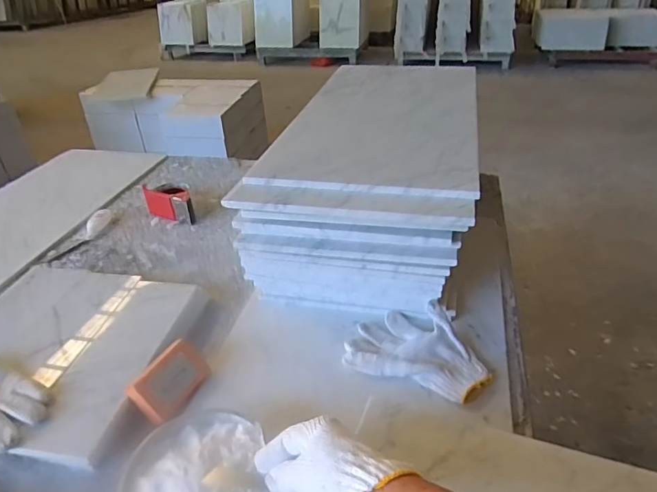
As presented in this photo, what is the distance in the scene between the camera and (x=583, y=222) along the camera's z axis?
2.590 meters

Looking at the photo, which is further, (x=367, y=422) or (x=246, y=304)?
(x=246, y=304)

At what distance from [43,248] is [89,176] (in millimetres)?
286

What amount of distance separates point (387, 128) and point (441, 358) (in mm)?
375

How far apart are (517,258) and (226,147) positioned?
57.26 inches

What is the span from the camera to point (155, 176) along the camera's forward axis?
1198mm

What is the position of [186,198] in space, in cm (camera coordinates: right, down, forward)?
(-28.7, -9.6, 98.9)

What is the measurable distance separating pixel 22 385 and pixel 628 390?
1698 mm

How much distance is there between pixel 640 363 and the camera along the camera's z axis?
5.292ft

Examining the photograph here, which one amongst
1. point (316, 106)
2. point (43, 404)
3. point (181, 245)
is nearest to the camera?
point (43, 404)

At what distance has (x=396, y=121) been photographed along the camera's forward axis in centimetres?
80.7

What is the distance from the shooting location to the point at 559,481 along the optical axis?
1.483 ft

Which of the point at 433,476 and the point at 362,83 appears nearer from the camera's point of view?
the point at 433,476

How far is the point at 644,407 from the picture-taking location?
153.7cm

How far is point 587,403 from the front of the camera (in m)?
1.592

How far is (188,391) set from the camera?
24.74 inches

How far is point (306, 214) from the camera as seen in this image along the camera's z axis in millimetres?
592

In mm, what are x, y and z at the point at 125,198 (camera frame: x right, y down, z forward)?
(-458, -107, 1108)

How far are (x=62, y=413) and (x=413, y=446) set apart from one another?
415 mm

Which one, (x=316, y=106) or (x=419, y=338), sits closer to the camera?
(x=419, y=338)

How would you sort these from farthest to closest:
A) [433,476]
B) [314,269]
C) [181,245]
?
1. [181,245]
2. [314,269]
3. [433,476]

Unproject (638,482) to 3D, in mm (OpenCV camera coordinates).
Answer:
(293, 223, 449)

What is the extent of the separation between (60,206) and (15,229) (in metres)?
0.106
